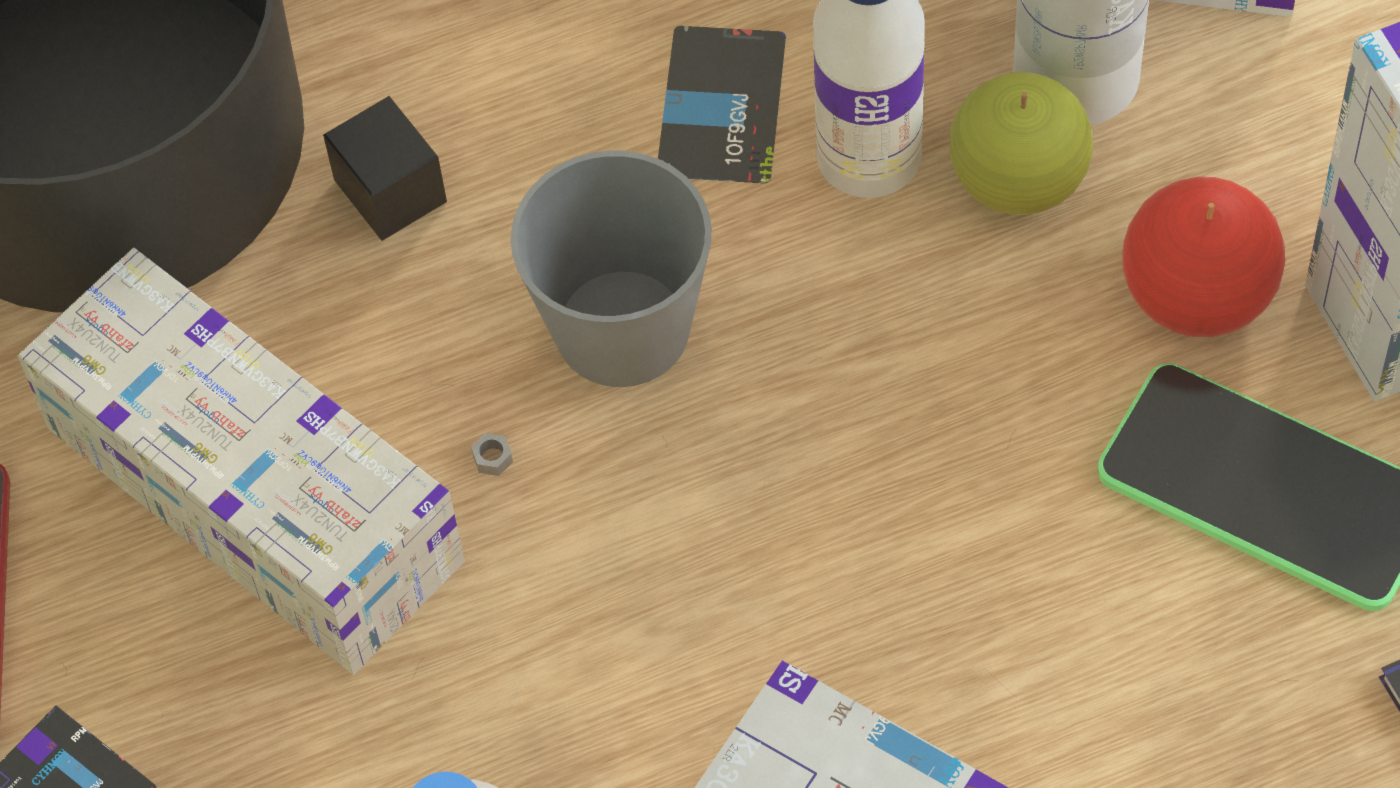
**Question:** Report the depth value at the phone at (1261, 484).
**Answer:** It's roughly 1.58 m from the lens.

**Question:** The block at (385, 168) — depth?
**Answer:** About 1.64 m from the camera.

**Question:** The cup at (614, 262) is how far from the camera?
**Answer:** It's about 1.65 m away.

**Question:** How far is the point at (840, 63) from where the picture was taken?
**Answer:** That's 1.58 m.

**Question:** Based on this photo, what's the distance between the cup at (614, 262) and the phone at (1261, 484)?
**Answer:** About 0.31 m apart.

